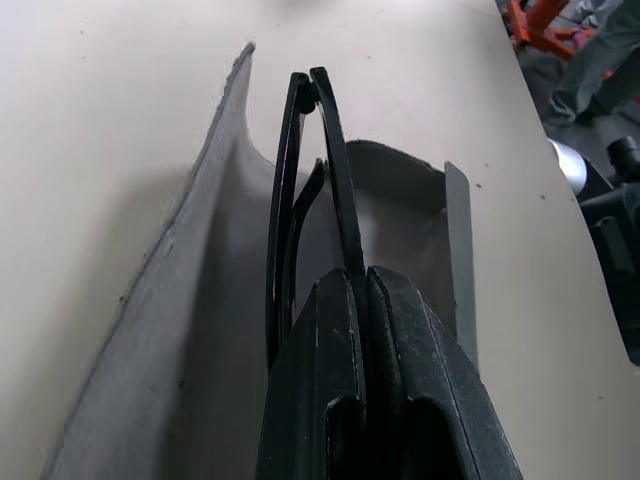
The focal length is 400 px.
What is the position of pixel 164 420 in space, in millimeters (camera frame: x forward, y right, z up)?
(98, -39, -45)

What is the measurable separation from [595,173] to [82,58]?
1.396 feet

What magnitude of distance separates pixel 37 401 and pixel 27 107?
101 mm

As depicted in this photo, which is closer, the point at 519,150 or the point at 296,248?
the point at 296,248

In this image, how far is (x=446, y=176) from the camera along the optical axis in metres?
0.140

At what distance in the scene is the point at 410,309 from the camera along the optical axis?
7.2 cm

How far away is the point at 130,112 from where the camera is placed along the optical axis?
14.7cm

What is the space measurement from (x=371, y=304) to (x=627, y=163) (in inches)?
23.47

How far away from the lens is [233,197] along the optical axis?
140 millimetres

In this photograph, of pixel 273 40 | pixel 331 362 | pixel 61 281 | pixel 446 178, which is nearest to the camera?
pixel 331 362

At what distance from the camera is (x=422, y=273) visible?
146 millimetres

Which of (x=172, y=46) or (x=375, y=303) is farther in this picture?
(x=172, y=46)

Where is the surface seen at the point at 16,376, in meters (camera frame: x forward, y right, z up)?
(0.098, -0.077, -0.034)

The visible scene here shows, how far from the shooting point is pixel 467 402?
5.8cm

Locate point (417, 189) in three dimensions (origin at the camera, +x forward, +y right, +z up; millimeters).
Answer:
(155, 38, 21)

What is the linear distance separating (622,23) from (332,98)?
156.1cm

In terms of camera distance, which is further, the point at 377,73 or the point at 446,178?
the point at 377,73

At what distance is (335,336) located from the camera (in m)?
0.067

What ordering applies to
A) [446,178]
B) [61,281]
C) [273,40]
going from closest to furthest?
[61,281], [446,178], [273,40]

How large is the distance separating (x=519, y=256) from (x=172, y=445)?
153 mm

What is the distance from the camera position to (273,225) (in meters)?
0.117

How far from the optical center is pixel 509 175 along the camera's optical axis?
20.0 centimetres

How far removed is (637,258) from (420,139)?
214 millimetres
